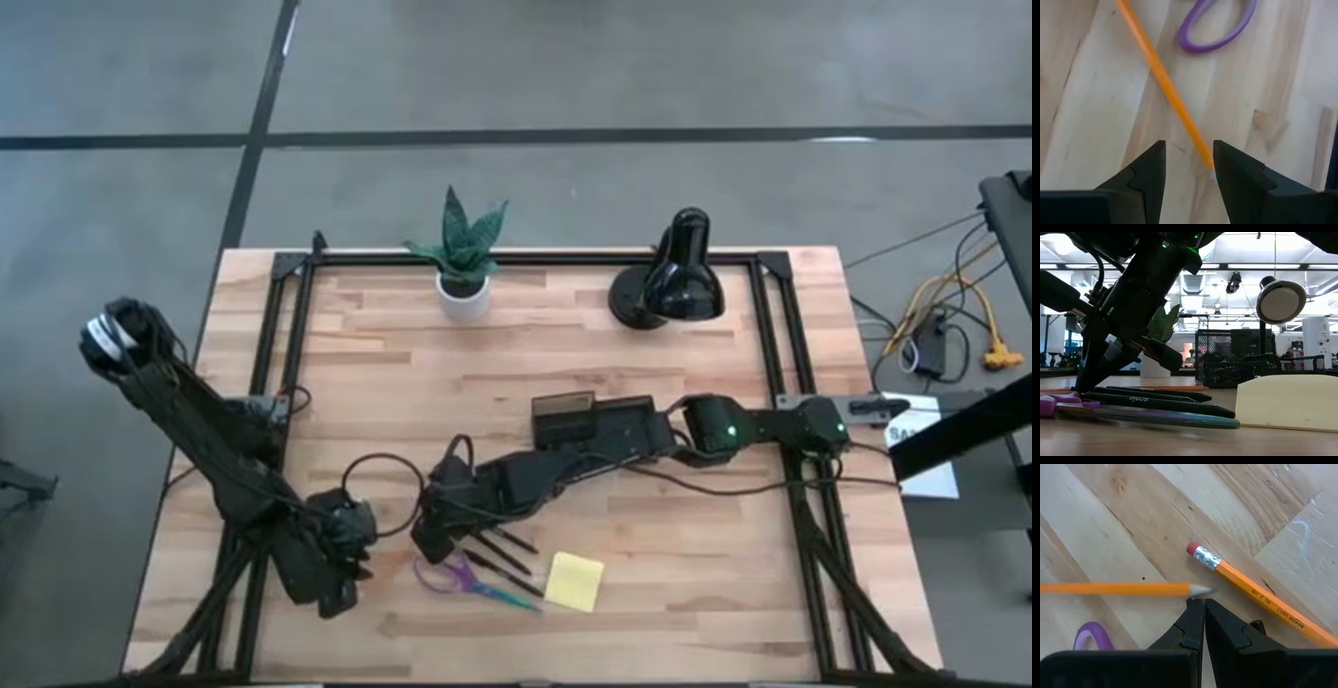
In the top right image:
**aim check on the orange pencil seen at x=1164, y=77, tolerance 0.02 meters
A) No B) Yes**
A

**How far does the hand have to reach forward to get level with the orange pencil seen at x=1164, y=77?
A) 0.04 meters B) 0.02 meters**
A

